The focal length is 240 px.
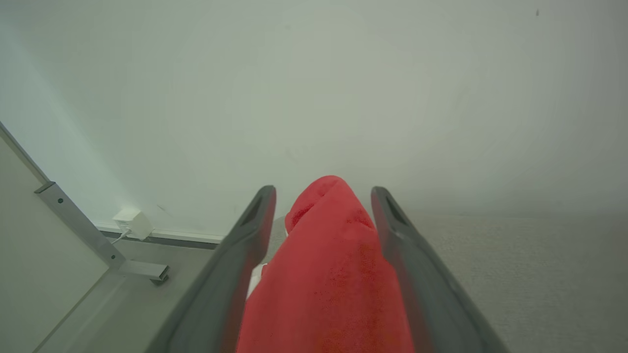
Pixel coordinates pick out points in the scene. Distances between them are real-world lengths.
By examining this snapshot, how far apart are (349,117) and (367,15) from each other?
6.26 inches

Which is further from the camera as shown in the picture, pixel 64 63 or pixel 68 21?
pixel 64 63

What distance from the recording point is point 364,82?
401 millimetres

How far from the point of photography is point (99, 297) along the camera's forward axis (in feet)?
2.286

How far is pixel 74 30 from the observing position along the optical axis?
1.482ft

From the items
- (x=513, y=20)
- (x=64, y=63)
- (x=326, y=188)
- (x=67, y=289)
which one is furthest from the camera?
(x=67, y=289)

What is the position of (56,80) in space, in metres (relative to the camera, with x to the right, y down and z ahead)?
(-0.618, -0.253, 0.528)

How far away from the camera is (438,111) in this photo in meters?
0.401

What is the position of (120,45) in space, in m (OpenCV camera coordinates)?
(-0.387, -0.281, 0.452)

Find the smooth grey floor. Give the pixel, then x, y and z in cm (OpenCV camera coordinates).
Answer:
[97, 314], at (-64.2, 38.1, 66.4)

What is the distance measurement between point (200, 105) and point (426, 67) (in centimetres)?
43.1

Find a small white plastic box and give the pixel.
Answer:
(133, 223)

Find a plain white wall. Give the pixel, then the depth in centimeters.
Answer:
(314, 88), 42.4 centimeters

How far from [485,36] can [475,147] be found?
0.178m

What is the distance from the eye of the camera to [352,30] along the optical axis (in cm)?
36.5

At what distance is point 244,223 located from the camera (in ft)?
0.279

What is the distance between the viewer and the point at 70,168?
697 mm

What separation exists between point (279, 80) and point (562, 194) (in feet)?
1.894

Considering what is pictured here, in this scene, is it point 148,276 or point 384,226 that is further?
point 148,276

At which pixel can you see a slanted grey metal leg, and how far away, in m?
[78, 227], 0.602 m

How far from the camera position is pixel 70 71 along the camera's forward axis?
50.6cm
